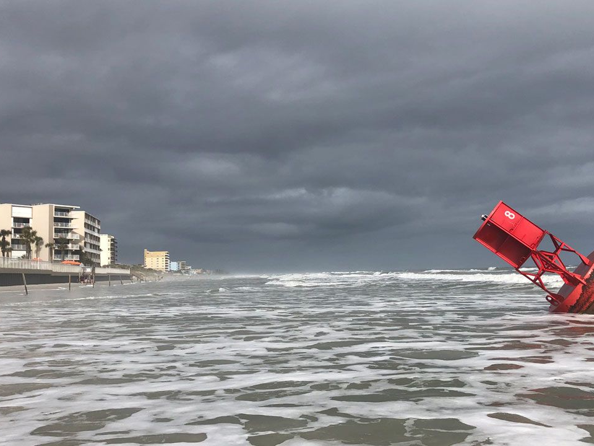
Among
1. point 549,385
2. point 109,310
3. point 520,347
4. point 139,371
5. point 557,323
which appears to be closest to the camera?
point 549,385

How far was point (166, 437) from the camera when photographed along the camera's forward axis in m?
5.37

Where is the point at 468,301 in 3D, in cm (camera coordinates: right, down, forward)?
(805, 371, 2604)

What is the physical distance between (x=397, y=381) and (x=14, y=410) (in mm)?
4811

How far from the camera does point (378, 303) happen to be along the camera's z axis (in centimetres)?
2572

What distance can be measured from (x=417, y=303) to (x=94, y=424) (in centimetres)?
2068

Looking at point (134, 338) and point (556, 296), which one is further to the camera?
point (556, 296)

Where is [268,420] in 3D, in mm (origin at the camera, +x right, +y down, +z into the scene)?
(-296, 2085, 5898)

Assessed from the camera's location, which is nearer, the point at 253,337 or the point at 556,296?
the point at 253,337

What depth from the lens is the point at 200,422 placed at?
5882mm

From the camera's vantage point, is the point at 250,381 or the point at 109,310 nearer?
the point at 250,381

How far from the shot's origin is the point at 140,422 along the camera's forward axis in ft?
19.2

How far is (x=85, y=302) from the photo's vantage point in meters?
31.9

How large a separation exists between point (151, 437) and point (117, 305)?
2432 cm

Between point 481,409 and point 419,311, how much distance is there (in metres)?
14.7

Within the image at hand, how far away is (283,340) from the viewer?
12.6m

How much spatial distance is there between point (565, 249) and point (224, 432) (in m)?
14.6

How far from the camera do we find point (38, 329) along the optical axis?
15.6m

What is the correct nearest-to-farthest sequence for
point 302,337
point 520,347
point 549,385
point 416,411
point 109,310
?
point 416,411 < point 549,385 < point 520,347 < point 302,337 < point 109,310

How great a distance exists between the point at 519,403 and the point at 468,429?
1.33 metres

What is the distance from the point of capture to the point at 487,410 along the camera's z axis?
6.13 meters

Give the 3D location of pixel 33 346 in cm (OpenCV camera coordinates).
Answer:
(-559, 262, 1193)

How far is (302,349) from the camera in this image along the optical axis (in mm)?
11180
